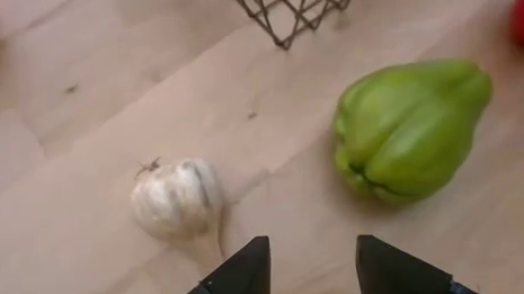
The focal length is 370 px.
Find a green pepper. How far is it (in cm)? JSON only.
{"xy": [410, 109], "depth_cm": 17.0}
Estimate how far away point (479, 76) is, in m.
0.198
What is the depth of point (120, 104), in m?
0.230
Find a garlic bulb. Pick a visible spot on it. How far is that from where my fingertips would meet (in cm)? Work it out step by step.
Where the fingertips would meet: pixel (310, 255), depth ~ 11.0 cm
Garlic bulb: pixel (177, 198), depth ~ 17.2 cm
Ahead = object depth - fingertip depth = 17.2 - 11.0 = 6.2 cm
Right of the fingertips ~ -5.7 cm
Down from the fingertips ~ -1.5 cm
Distance = sqrt(ahead**2 + right**2 + down**2) = sqrt(6.2**2 + (-5.7)**2 + (-1.5)**2) = 8.6 cm
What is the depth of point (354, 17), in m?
0.249
